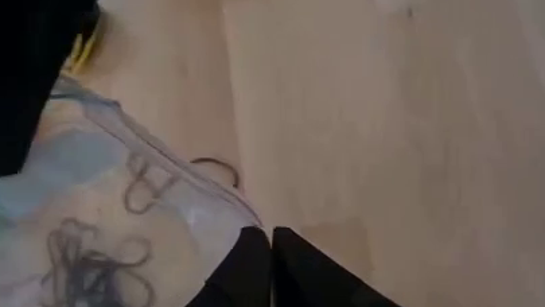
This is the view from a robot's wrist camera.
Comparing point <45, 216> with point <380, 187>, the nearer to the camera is point <380, 187>.
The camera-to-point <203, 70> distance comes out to 39 cm.
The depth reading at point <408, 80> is 33 cm.
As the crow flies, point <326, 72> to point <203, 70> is 11 cm.
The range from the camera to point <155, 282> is 35 cm.
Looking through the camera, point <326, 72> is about 35 cm away.
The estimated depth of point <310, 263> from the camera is 8 cm.
